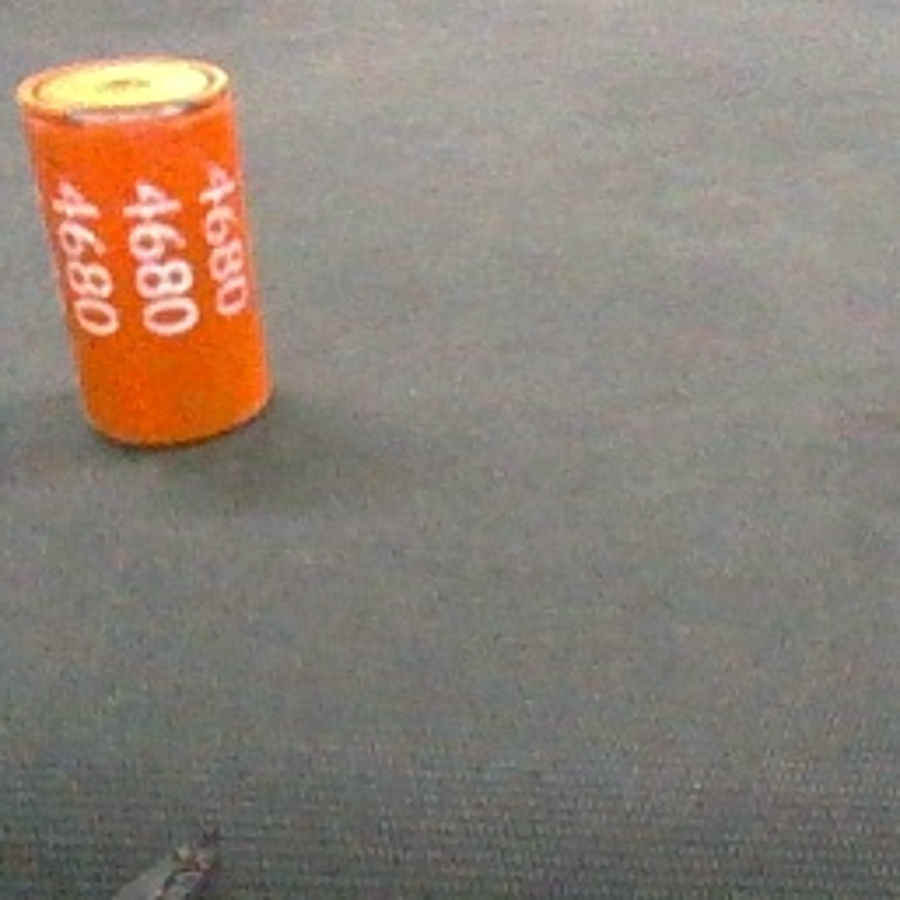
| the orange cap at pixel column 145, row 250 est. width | 0.04 m |
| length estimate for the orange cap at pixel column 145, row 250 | 0.09 m |
